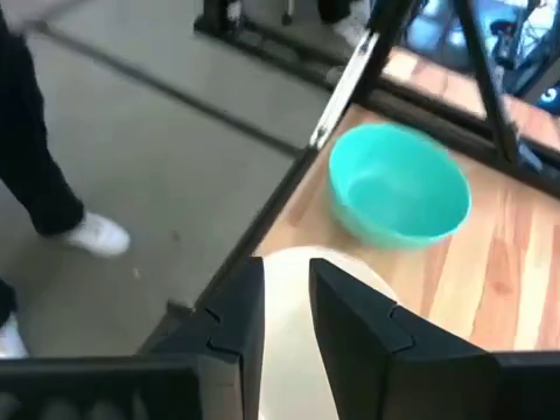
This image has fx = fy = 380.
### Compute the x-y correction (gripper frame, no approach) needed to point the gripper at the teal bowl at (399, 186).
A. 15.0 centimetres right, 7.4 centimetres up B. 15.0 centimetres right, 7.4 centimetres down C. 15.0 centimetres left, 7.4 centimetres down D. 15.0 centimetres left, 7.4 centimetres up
B

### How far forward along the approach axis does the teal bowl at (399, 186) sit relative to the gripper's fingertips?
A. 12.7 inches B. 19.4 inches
A

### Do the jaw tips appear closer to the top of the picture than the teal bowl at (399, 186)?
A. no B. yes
A

